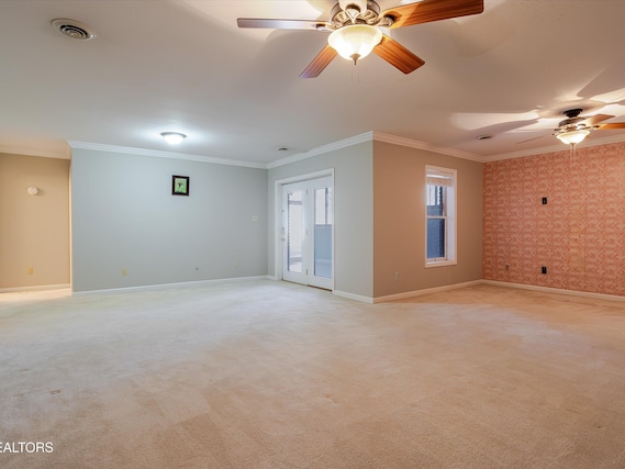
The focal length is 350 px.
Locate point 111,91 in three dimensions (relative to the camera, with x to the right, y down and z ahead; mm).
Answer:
(-2035, -1443, 3528)

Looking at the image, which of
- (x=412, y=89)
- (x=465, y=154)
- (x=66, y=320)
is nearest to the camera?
(x=412, y=89)

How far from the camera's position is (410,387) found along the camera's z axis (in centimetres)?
247

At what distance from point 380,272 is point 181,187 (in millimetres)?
3997

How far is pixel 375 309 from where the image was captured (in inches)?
191

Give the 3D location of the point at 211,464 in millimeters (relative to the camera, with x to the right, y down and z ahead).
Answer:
(-475, 1077, 1647)

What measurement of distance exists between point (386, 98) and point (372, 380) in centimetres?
281

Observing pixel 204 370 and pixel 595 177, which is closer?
pixel 204 370

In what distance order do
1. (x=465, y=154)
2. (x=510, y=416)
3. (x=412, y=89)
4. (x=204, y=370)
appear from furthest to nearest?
(x=465, y=154) > (x=412, y=89) > (x=204, y=370) > (x=510, y=416)

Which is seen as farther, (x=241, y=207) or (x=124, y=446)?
(x=241, y=207)

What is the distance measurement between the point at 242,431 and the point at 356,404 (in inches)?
28.5

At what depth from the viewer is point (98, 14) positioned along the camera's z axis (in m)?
2.25

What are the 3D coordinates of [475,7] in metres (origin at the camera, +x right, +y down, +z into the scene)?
(0.80, -1.12, 1.75)

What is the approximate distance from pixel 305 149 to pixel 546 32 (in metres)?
4.11

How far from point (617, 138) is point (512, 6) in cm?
463

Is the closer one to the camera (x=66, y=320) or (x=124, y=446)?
(x=124, y=446)

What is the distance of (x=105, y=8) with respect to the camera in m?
2.18

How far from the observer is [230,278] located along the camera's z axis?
23.6 feet

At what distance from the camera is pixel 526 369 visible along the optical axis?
280 cm

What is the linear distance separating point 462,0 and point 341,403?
7.61ft

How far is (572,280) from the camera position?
19.6 ft

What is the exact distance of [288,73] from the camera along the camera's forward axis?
312 centimetres

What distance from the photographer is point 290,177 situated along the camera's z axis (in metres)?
7.01
